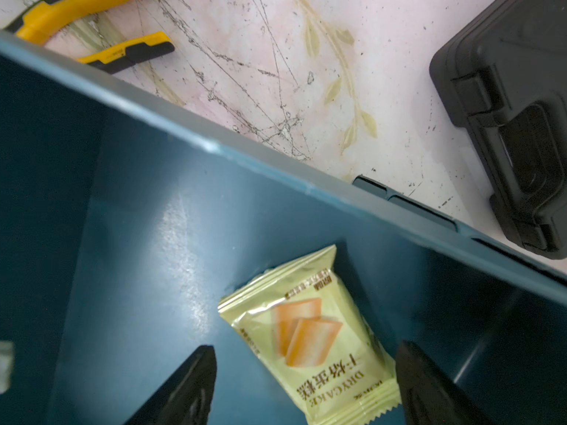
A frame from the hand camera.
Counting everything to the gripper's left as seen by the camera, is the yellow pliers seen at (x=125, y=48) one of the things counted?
yes
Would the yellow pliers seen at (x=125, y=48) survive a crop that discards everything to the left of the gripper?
no
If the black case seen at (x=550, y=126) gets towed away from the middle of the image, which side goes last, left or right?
left
